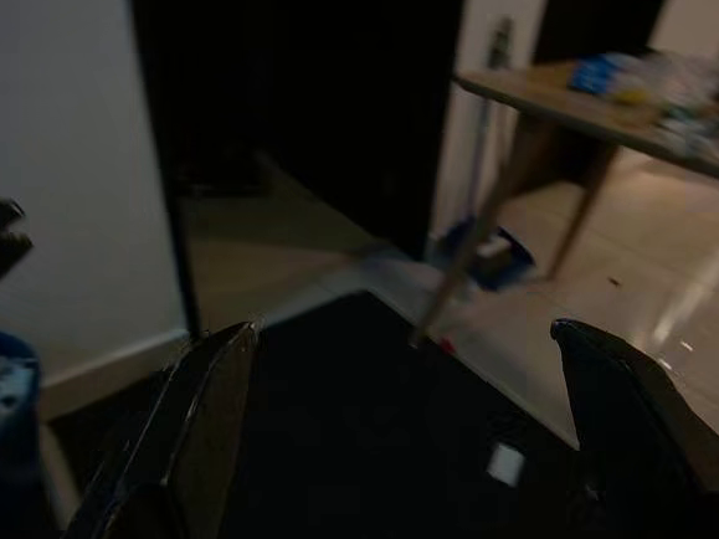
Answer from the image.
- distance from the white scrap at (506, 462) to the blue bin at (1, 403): 92.8 centimetres.
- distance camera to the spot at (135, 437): 7.2 centimetres.
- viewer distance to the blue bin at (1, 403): 81.9 centimetres.
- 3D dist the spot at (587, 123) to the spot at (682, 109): 15.3 centimetres.
